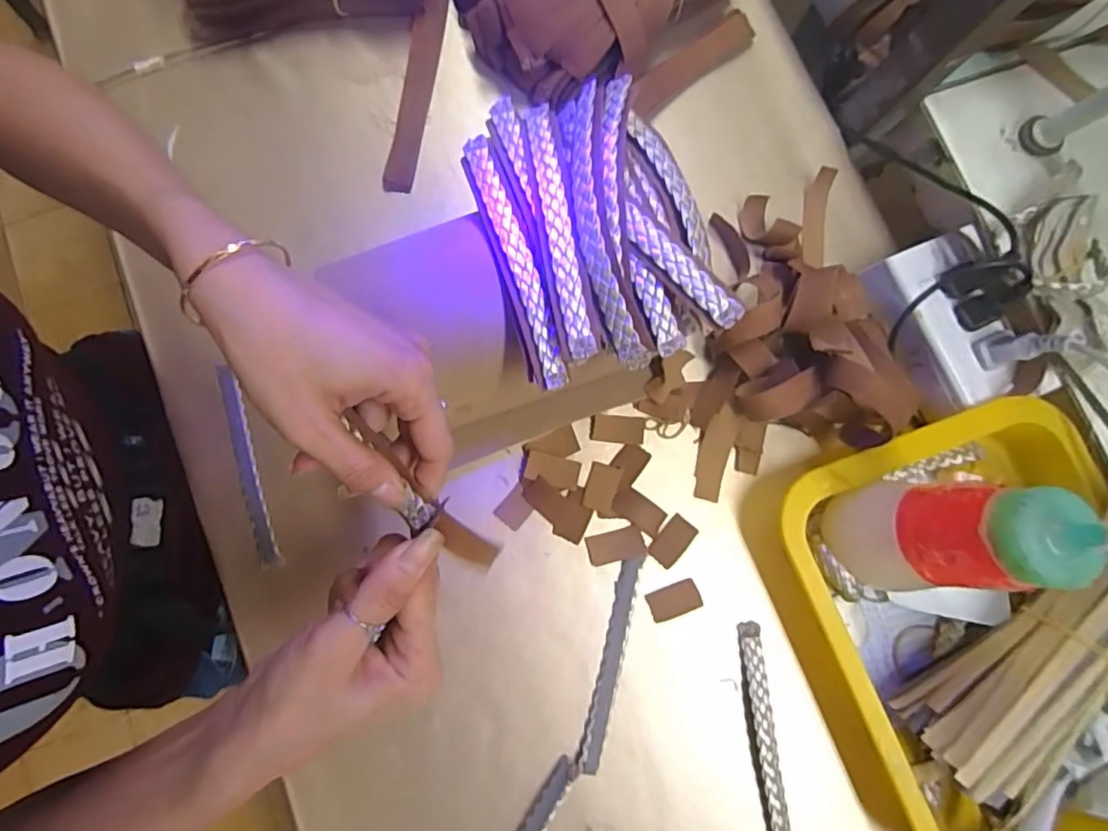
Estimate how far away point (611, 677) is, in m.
0.370
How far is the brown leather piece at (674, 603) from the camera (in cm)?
38.1
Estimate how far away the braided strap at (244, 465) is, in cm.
39.3
